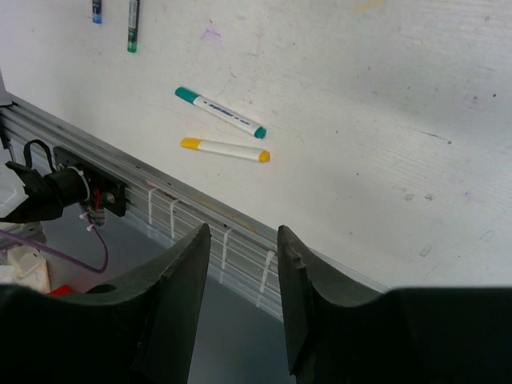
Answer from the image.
How far across, left or right, is the green pen from the jaws? Use centimetres. Roughly is fine.
left: 14
For alignment with the teal-capped marker at [225, 114], is a rightward move of the end effector required? Yes or no?
no
Robot, is the yellow-capped marker at [258, 155] under 9 cm from your finger tips? Yes or no?
no
